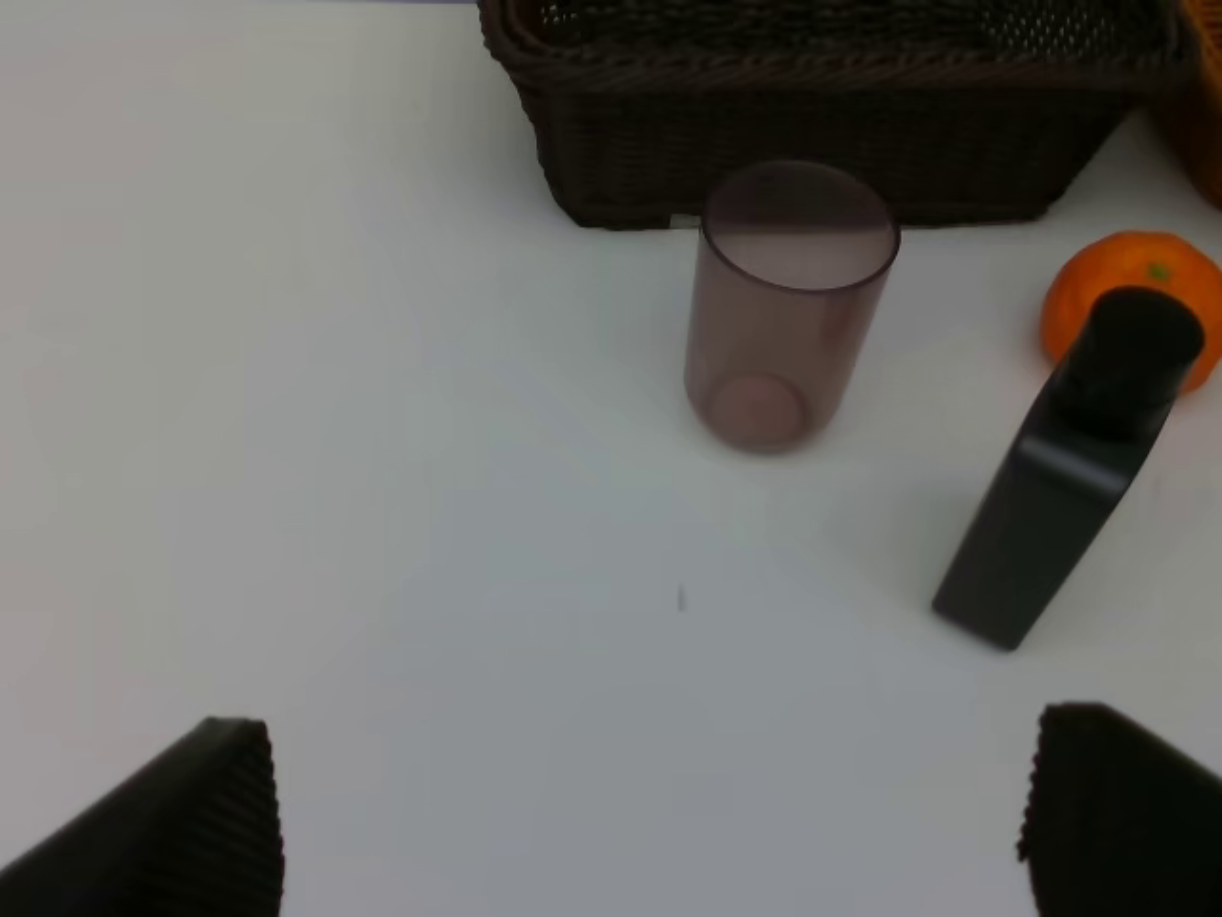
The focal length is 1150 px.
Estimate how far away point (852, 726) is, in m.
0.394
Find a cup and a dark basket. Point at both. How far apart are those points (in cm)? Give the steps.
Cup: at (789, 306), depth ≈ 38.5 cm
Dark basket: at (821, 106), depth ≈ 45.8 cm
Offset in the image plane ≈ 9.1 cm
Depth offset = 45.8 − 38.5 = 7.3 cm
Straight-line distance = √(offset in the image plane² + depth offset²) = √(9.1² + 7.3²) = 11.7 cm
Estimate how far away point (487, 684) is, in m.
0.394
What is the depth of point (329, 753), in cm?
37.6
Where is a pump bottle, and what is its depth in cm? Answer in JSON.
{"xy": [1066, 501], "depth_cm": 34.3}
